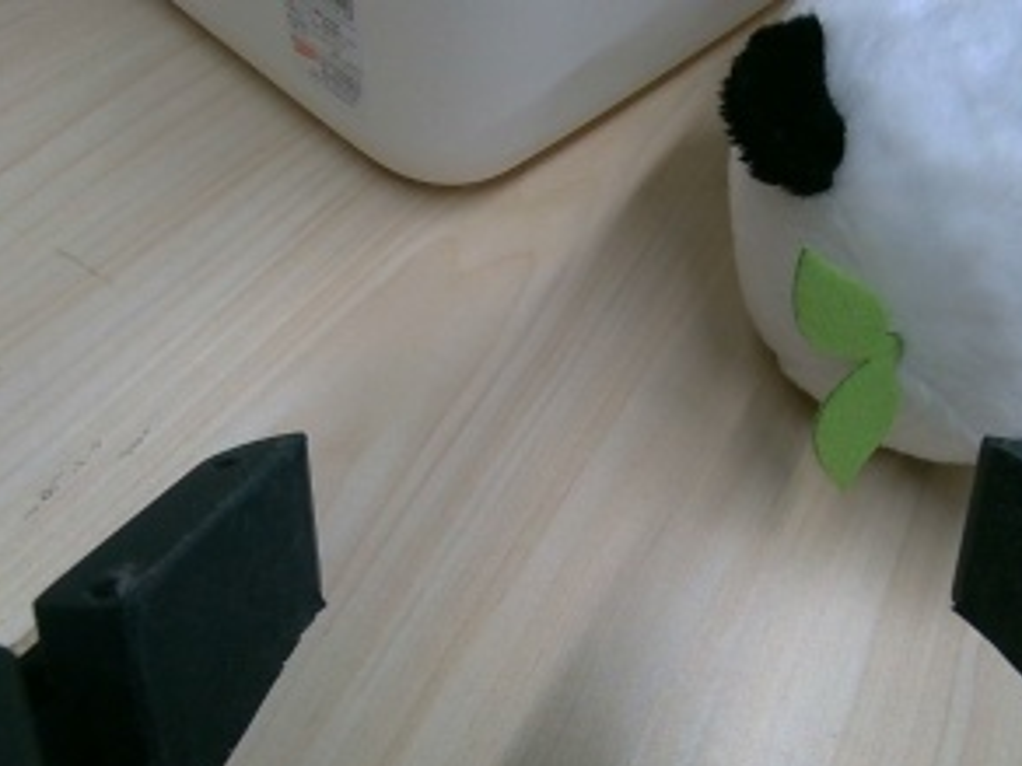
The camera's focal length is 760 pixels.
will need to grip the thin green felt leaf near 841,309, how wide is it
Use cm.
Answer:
1.5 cm
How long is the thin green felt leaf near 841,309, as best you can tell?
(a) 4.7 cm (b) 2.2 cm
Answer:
(b)
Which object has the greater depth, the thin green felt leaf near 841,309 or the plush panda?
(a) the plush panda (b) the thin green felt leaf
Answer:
(b)
